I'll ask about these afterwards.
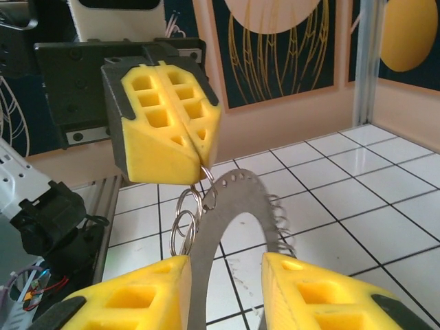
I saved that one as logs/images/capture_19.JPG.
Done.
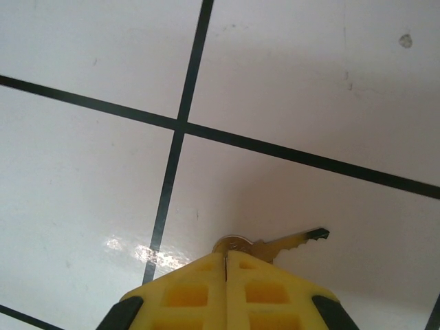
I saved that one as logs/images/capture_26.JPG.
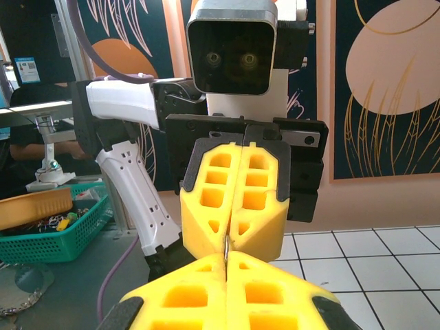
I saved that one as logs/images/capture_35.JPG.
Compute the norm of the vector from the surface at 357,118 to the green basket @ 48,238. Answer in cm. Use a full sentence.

The actual distance between the surface at 357,118 and the green basket @ 48,238 is close to 81.8 cm.

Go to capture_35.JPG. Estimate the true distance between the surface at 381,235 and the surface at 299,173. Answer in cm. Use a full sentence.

The surface at 299,173 lies at a distance from the surface at 381,235 of about 61.1 cm.

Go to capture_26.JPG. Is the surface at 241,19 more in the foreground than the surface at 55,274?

Yes

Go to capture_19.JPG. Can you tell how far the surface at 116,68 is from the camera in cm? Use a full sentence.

The surface at 116,68 is at a depth of 13.2 cm.

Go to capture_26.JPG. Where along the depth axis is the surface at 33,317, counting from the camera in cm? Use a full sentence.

The surface at 33,317 lies at roughly 12.0 cm from the camera.

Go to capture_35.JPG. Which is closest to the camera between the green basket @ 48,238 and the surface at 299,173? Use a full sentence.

Depth-wise, of the green basket @ 48,238 and the surface at 299,173, the nearer is the surface at 299,173.

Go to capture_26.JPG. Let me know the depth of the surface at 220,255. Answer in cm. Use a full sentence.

The distance between the camera and the surface at 220,255 comes out to 8.7 cm.

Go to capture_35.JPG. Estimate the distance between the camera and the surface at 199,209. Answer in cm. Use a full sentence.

The z-distance from the camera to the surface at 199,209 is 12.1 cm.

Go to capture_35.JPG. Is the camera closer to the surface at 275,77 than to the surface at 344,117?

Yes

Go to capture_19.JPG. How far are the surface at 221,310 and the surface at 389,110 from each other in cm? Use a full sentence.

The distance from the surface at 221,310 to the surface at 389,110 is 68.6 cm.

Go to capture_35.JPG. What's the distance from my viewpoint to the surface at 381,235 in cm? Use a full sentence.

The range from the camera to the surface at 381,235 is 65.5 cm.

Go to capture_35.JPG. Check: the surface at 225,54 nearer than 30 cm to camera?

Yes

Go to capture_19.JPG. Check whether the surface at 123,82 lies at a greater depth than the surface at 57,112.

No

